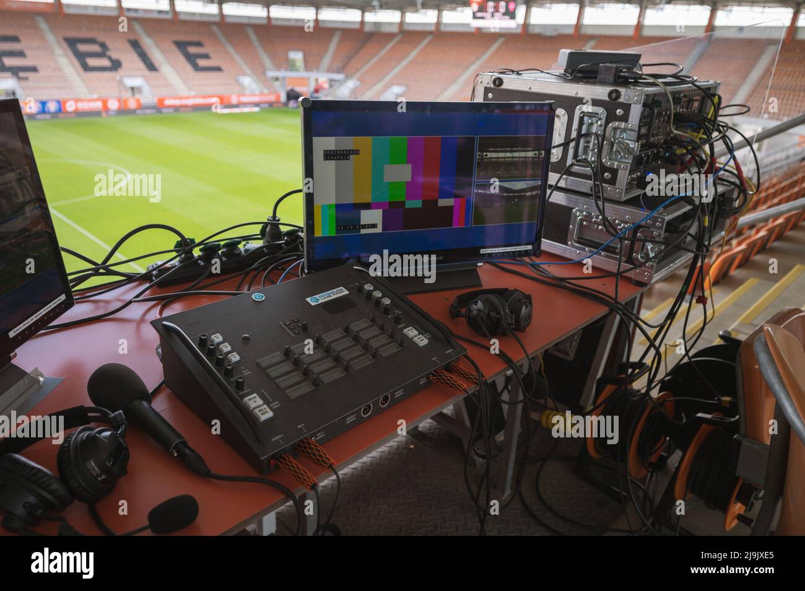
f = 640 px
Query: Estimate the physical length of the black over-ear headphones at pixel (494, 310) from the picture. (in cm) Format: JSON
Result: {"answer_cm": 15.3}
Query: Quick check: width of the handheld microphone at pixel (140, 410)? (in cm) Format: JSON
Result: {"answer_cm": 4.6}
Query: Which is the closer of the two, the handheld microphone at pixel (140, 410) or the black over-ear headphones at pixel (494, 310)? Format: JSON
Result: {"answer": "handheld microphone"}
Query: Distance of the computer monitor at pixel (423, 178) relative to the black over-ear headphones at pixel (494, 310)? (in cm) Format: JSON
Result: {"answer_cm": 30.7}
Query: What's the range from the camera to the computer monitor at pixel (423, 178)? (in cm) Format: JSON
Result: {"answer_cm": 126.6}
